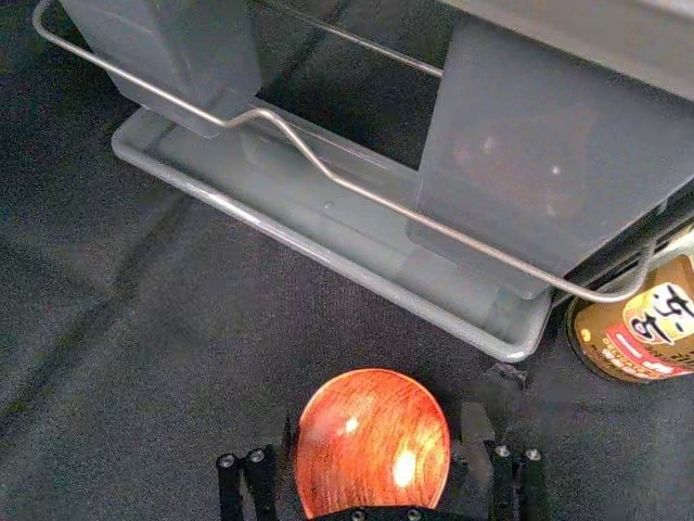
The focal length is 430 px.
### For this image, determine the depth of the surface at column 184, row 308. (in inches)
8.1 inches or so.

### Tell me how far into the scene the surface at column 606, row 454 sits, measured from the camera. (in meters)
I'd say 0.184 meters.

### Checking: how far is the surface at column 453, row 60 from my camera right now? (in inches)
About 3.9 inches.

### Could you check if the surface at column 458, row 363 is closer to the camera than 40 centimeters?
Yes.

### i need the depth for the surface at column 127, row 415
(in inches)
I'd say 7.4 inches.

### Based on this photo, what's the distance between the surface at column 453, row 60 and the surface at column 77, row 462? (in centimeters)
I'd say 21.0 centimeters.

